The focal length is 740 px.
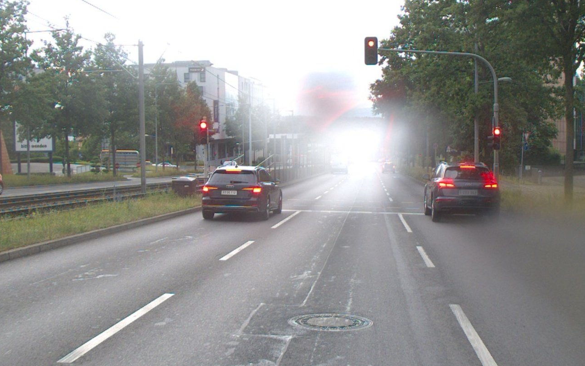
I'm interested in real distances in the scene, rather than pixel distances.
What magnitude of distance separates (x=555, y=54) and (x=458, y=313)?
15.5 m

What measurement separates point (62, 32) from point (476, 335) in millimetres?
55315

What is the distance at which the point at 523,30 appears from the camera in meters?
19.8

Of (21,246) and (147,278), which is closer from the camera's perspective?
(147,278)

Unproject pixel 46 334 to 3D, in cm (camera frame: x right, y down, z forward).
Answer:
(-217, 127, 657)

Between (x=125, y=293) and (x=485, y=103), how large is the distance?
2657 centimetres

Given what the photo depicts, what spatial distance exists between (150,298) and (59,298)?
99cm

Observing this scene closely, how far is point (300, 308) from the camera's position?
792 centimetres

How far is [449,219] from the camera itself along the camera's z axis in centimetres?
2160

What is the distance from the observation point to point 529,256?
12.8 metres

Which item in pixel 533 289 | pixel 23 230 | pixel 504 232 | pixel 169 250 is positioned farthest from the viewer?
pixel 504 232

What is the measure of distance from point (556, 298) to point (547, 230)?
9.32 metres

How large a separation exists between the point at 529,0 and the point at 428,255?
11.7 m

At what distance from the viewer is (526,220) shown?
65.1 feet

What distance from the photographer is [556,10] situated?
63.3ft

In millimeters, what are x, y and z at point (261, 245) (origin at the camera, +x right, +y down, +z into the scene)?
(-569, 1110, 13759)

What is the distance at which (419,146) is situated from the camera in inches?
2651

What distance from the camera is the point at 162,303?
26.4 ft

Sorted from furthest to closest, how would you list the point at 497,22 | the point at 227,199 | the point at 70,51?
the point at 70,51 → the point at 497,22 → the point at 227,199

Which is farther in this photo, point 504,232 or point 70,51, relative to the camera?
point 70,51

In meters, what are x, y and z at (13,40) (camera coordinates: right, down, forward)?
(-19.06, -9.29, 50.48)

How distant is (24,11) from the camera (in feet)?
177

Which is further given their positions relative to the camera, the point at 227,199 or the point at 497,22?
the point at 497,22
